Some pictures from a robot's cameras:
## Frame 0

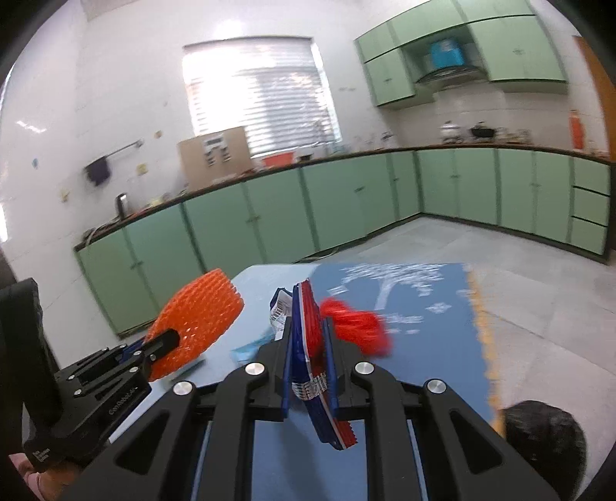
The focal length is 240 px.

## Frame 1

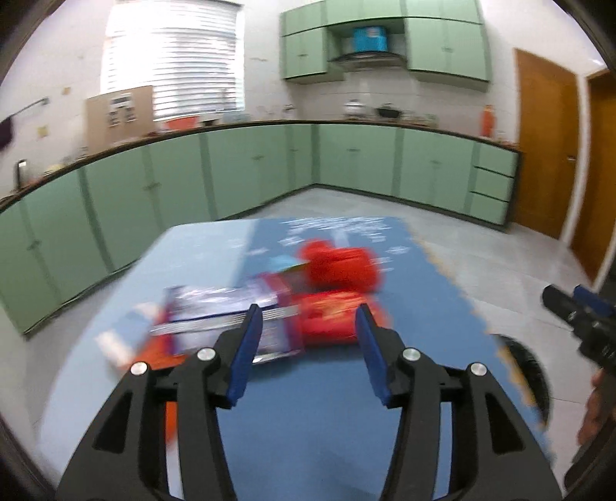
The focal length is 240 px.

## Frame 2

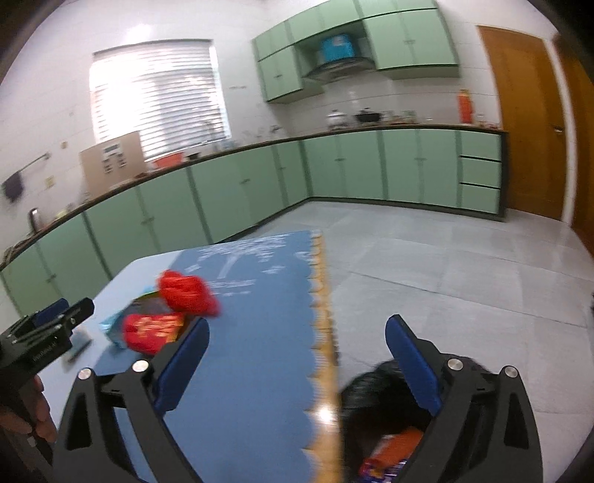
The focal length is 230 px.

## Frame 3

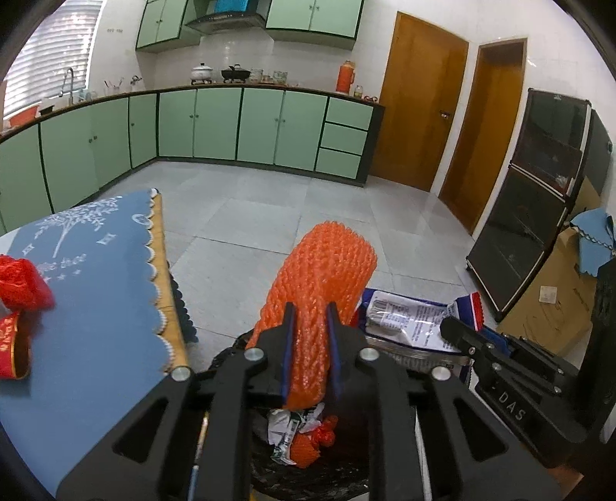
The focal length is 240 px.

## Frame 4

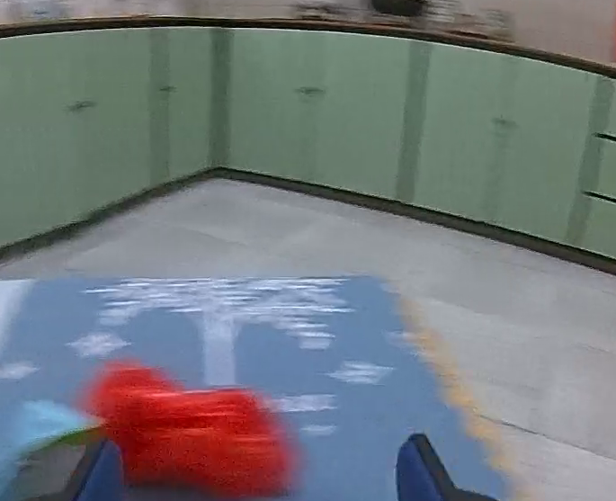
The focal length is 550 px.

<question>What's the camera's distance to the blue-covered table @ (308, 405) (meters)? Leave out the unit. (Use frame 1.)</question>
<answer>0.17</answer>
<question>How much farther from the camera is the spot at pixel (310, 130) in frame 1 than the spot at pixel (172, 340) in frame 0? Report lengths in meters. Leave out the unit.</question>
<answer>2.15</answer>
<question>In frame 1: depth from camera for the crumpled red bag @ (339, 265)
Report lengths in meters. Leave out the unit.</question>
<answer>0.26</answer>
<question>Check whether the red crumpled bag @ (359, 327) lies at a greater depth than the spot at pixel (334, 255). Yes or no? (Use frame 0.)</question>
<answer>No</answer>
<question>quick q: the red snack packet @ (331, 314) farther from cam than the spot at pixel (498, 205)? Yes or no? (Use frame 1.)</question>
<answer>No</answer>
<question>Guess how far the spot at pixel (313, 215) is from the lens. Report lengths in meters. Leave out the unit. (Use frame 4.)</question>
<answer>2.25</answer>
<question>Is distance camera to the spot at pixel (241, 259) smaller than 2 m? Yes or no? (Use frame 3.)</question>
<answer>Yes</answer>
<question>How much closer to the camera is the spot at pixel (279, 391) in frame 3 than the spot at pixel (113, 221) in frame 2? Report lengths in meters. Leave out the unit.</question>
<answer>1.10</answer>
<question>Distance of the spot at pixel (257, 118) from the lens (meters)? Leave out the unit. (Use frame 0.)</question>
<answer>1.90</answer>
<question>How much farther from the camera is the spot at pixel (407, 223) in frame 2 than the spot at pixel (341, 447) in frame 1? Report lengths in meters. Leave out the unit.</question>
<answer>1.53</answer>
